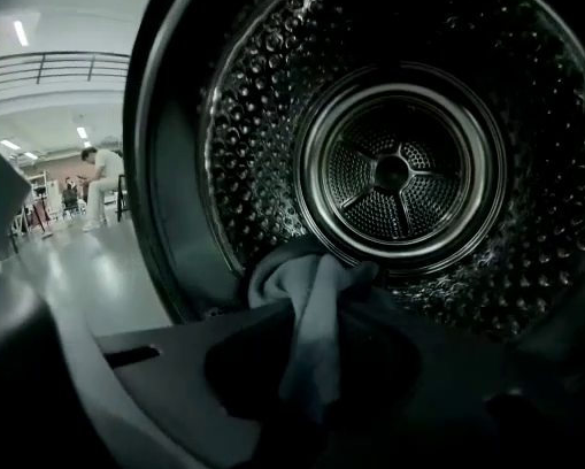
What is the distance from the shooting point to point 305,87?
345 millimetres

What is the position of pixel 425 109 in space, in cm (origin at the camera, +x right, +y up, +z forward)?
(32.5, 30.3, 28.4)

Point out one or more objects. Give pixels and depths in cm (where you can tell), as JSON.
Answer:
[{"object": "garment", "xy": [310, 317]}, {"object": "perforated drum", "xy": [398, 168], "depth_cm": 38.3}]

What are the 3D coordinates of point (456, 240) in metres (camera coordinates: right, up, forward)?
(0.420, -0.030, 0.334)

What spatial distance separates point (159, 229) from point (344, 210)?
18.57 inches

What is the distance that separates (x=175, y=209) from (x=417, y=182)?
19.95 inches

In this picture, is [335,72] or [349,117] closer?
[335,72]

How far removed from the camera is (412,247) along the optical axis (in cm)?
42.3

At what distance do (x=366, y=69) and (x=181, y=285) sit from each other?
57.0 cm

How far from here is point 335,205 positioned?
528mm

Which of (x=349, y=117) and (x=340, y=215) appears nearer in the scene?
(x=349, y=117)

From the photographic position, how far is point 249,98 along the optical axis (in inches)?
11.23

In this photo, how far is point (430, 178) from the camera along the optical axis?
347 millimetres

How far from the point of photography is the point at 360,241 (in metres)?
0.509

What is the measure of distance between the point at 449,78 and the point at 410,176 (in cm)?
26.9

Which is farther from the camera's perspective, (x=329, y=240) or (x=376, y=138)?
(x=329, y=240)

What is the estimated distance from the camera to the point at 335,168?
0.487m

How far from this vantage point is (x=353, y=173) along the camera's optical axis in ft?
1.509
